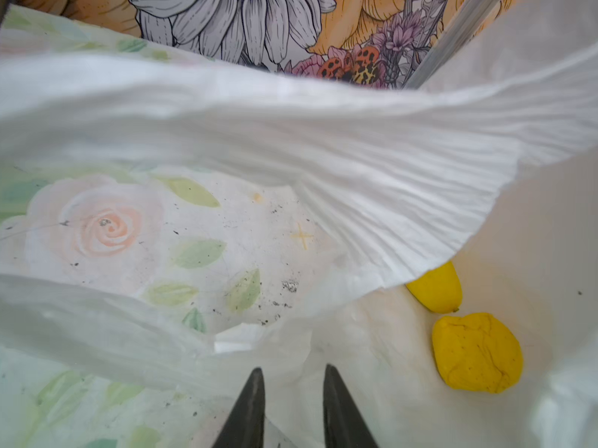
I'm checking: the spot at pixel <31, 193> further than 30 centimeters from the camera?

No

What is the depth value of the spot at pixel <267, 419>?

The depth is 17 centimeters.

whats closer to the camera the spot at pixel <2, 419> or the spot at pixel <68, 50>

Closer: the spot at pixel <2, 419>

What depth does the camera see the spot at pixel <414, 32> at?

I'd say 54 centimeters.

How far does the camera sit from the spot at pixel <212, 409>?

It's roughly 16 centimeters from the lens.

